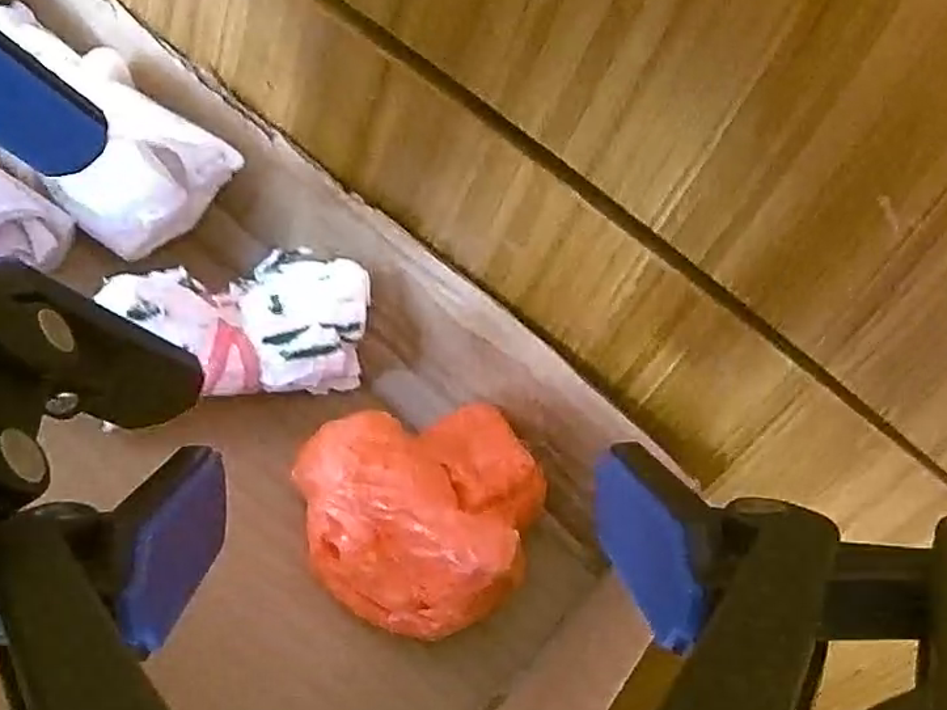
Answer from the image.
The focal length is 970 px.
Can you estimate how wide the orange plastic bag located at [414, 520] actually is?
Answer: Approx. 0.048 meters
